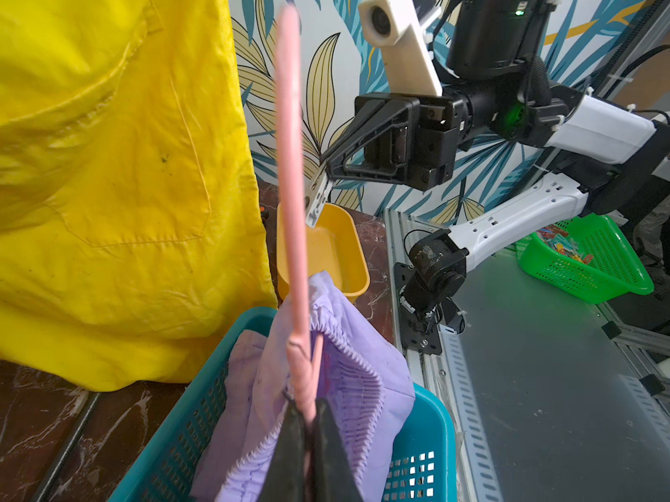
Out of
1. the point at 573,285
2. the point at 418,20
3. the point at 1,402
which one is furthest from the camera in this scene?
the point at 573,285

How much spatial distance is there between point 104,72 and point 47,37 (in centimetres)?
2.4

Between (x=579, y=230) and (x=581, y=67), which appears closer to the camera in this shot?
(x=581, y=67)

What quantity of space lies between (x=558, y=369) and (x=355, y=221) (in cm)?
48.7

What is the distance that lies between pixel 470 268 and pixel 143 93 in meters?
0.478

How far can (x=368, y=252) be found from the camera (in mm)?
658

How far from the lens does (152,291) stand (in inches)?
10.40

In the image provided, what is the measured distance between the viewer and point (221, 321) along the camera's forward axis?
337 mm

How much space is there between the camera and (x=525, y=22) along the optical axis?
245mm

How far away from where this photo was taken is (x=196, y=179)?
218 mm

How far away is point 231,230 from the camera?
0.254m

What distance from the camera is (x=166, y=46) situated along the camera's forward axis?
6.61 inches

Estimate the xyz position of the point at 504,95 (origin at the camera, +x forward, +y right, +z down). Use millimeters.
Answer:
(294, 164, -144)

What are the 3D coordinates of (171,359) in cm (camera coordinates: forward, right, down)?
(33.5, -20.6, 12.8)

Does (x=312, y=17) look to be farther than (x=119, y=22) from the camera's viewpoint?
Yes

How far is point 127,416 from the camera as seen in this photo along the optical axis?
304mm

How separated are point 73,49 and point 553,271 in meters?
0.905

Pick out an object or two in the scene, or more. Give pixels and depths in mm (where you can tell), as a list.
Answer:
- basket (429, 435): 320 mm
- lilac shorts (363, 377)
- tray (358, 271): 532 mm
- hanger (292, 173)
